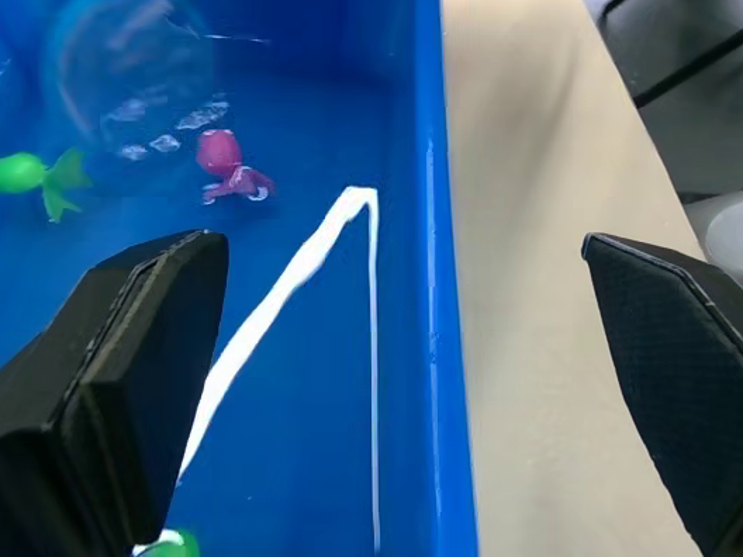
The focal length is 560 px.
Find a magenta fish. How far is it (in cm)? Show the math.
Pixel: (218, 155)
Endpoints: (232, 134), (236, 193)
Span in pixels = sqrt((236 - 232)^2 + (193 - 134)^2) = 59 px
Actual span: about 2.2 cm
Distance = focal length * actual span / span in pixels = 560 * 2.2 / 59 = 20.9 cm
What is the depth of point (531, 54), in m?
0.348
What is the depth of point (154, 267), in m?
0.071
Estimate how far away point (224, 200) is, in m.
0.208
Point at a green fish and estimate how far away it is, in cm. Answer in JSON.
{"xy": [16, 173], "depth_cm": 18.6}
